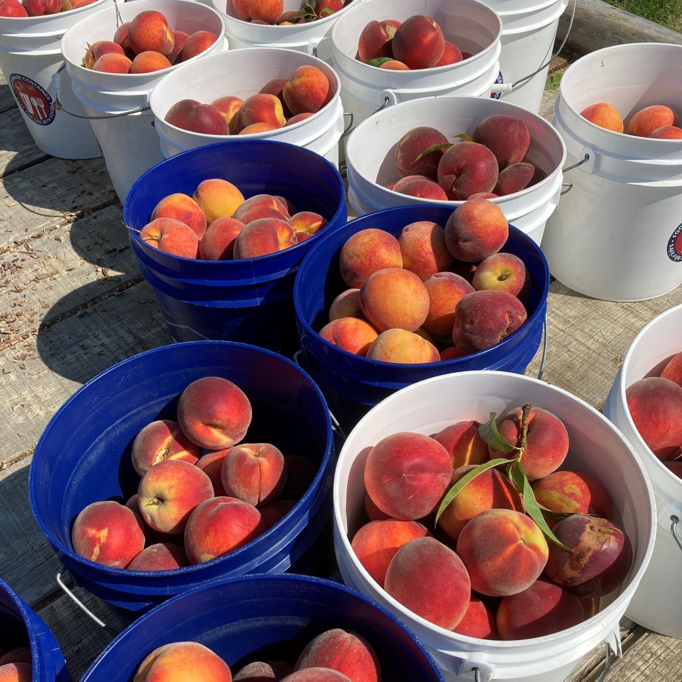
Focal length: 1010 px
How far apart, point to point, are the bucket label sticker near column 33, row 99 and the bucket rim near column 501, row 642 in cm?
The distance from the bucket label sticker near column 33, row 99 to the bucket rim near column 501, row 642 is 133.5cm.
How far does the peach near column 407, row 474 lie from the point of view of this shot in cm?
The distance between the lens and the peach near column 407, row 474 is 93.0cm.
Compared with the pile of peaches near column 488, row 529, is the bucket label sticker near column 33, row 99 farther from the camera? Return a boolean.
true
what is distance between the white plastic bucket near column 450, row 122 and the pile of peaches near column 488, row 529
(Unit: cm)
The straight-line distance between the white plastic bucket near column 450, row 122 and the pile of peaches near column 488, row 529 is 68.8cm.
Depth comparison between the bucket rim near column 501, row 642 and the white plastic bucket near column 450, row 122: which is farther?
Comparing the bucket rim near column 501, row 642 with the white plastic bucket near column 450, row 122, the object at greater depth is the white plastic bucket.
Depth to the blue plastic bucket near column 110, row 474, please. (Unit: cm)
The camera sees the blue plastic bucket near column 110, row 474 at a depth of 108.7cm.
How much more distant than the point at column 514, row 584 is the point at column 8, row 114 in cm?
Behind the point at column 514, row 584, at a greater camera distance, sits the point at column 8, row 114, by 113.9cm.
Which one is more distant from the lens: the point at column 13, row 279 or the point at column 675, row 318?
Of the point at column 13, row 279 and the point at column 675, row 318, the one sitting further away is the point at column 13, row 279.
